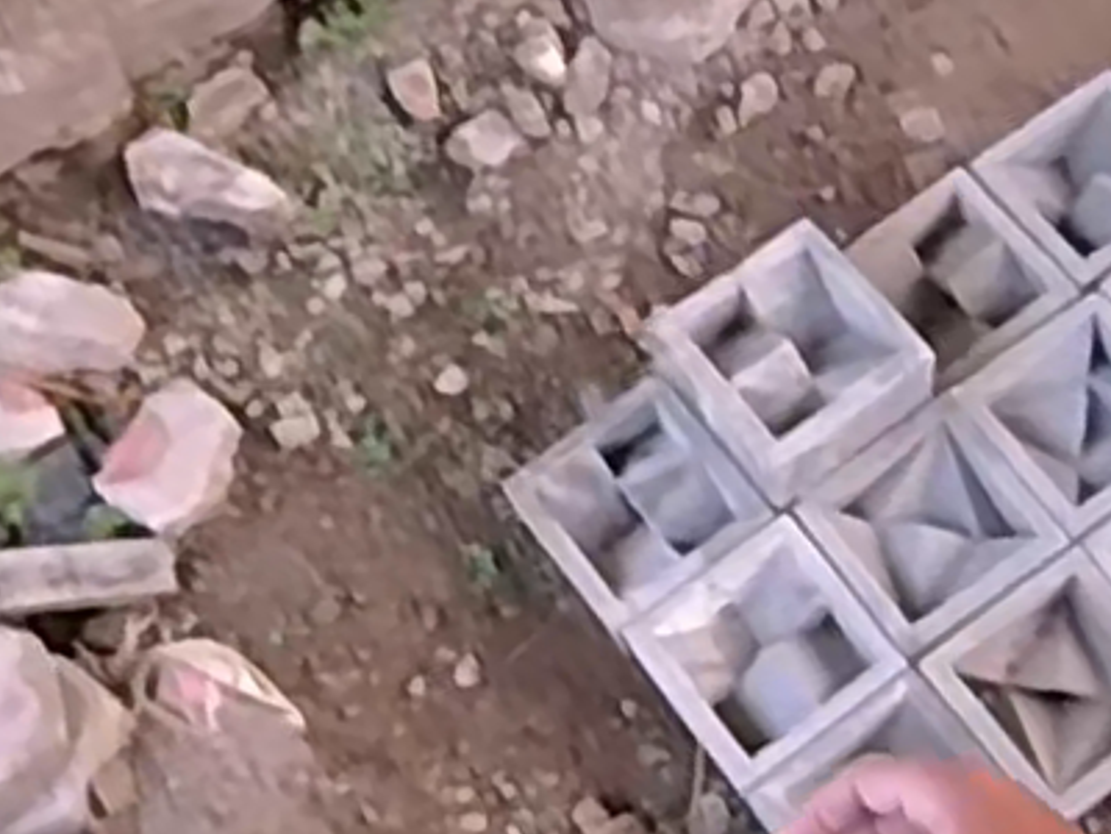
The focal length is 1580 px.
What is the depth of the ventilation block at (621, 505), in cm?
162.9
